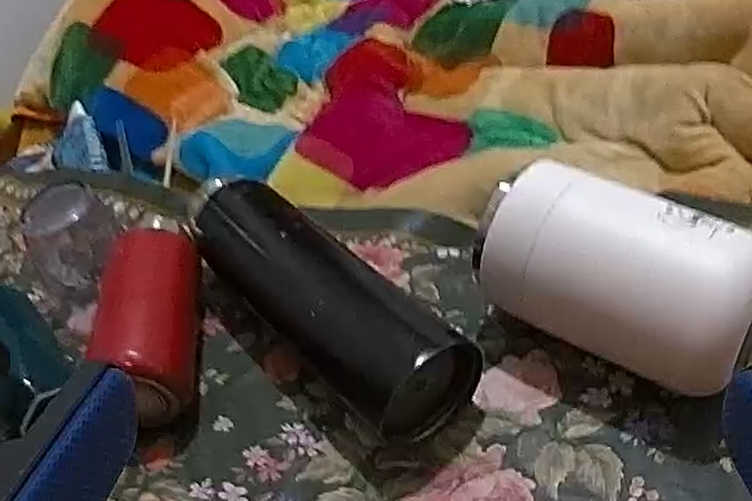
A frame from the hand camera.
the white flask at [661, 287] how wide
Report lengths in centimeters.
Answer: 8 centimeters.
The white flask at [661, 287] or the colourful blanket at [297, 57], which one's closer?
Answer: The white flask.
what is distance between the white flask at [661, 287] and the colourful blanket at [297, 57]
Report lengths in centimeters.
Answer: 70 centimeters.
